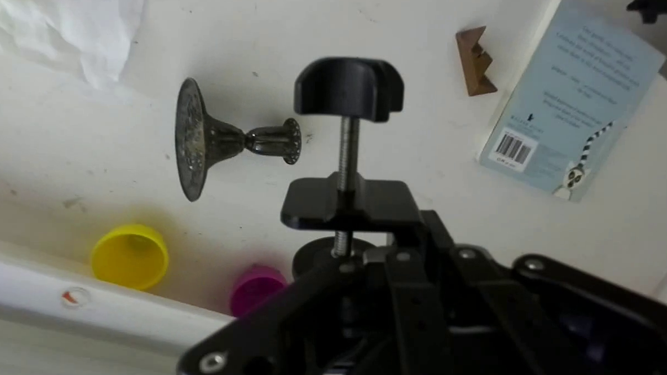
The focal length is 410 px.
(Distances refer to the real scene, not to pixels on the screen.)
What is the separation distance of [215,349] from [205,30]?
302 millimetres

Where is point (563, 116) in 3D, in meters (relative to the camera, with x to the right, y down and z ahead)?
(0.245, -0.075, 0.427)

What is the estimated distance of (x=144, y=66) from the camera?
330mm

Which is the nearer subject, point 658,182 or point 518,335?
point 518,335

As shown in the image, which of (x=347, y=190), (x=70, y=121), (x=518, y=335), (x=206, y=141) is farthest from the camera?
(x=70, y=121)

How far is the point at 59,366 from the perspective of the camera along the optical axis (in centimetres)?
29.4

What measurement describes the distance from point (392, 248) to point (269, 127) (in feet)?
0.765

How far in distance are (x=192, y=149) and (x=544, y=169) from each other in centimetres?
36.9

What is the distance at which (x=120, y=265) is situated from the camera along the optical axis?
1.180 feet

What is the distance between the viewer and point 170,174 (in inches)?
14.43

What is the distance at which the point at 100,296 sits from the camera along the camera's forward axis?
307mm

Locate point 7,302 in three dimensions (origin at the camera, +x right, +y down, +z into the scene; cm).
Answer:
(-23.1, 8.2, 29.3)

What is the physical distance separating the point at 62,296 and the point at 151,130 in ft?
0.471

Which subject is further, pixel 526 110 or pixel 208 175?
pixel 526 110

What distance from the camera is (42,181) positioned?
1.123 ft

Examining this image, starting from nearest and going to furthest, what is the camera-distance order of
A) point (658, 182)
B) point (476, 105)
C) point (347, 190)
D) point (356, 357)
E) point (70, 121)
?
point (356, 357)
point (347, 190)
point (70, 121)
point (476, 105)
point (658, 182)

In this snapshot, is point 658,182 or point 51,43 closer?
point 51,43

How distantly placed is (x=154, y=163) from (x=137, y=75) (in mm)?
75

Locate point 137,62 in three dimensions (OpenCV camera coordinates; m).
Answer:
(-0.157, -0.100, 0.327)

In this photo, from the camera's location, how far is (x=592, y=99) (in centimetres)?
42.8

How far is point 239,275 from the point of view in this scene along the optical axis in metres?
0.420

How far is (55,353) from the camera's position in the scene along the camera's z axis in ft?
0.983

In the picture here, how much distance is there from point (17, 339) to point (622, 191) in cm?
62.9
